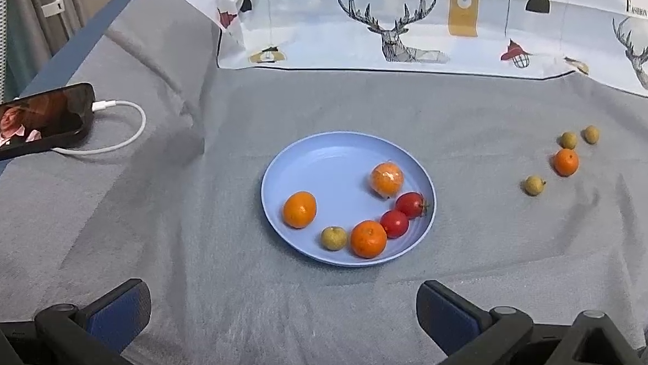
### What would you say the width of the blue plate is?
188 mm.

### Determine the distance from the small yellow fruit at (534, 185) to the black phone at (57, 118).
518 mm.

